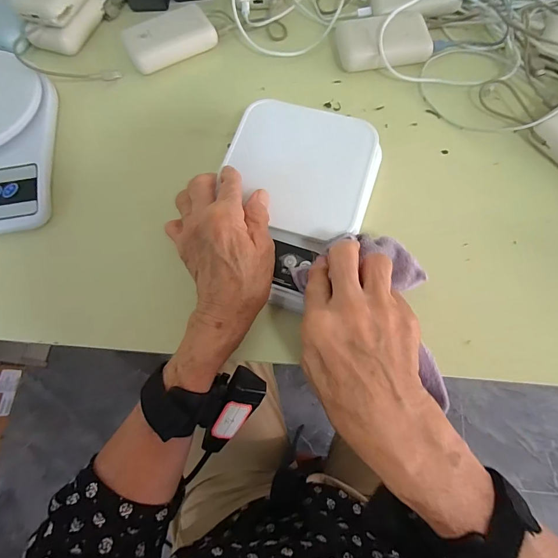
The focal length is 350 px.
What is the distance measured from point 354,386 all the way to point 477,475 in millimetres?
91

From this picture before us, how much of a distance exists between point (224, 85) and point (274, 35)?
0.089m

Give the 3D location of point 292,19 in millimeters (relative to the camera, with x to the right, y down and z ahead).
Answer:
(18, -324, 424)

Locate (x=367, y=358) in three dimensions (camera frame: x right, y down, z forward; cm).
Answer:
(5.6, 5.0, 22.1)

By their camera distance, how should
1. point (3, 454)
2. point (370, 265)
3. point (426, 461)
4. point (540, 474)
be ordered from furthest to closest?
point (3, 454)
point (540, 474)
point (370, 265)
point (426, 461)

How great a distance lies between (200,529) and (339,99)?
21.66 inches

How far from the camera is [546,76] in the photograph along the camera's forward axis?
1.242 feet

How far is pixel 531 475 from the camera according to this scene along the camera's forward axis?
87.6 centimetres

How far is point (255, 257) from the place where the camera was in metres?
0.266

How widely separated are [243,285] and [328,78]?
0.955ft

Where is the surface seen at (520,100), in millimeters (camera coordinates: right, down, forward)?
(262, -193, 364)

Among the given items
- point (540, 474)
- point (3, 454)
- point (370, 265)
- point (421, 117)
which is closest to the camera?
point (370, 265)

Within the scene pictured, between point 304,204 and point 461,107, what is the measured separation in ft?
0.735

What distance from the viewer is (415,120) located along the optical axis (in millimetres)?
373

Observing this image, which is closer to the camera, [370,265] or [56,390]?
[370,265]

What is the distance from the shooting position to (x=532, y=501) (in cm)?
86.5

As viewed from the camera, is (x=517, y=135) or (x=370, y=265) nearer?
(x=370, y=265)

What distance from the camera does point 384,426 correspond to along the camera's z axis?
0.211 metres

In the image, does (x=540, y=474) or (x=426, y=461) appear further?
(x=540, y=474)

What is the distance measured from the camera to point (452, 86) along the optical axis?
15.05 inches

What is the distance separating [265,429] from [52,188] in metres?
0.418

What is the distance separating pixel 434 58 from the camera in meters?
0.388

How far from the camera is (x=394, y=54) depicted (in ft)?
1.235
